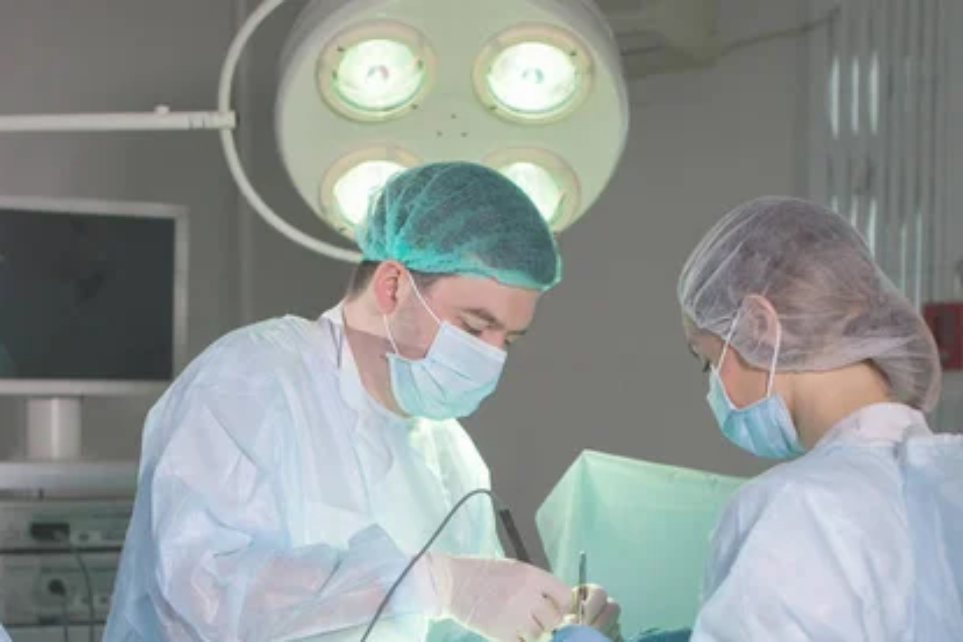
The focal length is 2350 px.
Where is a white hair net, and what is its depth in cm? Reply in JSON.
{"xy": [808, 296], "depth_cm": 241.9}
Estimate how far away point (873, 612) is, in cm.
225.4
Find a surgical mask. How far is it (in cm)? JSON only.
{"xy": [757, 417], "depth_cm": 248.6}
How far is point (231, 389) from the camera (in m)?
2.817
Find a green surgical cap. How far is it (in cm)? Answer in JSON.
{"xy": [461, 226], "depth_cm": 285.4}
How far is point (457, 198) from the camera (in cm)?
286.1
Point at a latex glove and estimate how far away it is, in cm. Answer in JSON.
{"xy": [501, 598], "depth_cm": 274.2}
